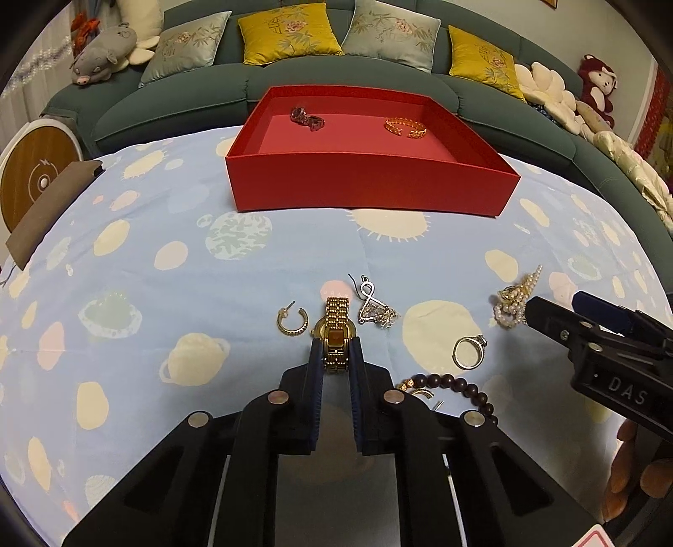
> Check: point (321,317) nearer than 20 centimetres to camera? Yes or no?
Yes.
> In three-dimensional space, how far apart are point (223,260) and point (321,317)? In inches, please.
Around 3.1 inches.
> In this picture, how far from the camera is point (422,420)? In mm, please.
Around 64 millimetres.
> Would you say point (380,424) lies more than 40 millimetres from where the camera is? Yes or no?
Yes.
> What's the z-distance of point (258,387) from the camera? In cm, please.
Around 12.0 centimetres.
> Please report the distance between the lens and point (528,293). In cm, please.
Around 15.0 centimetres.
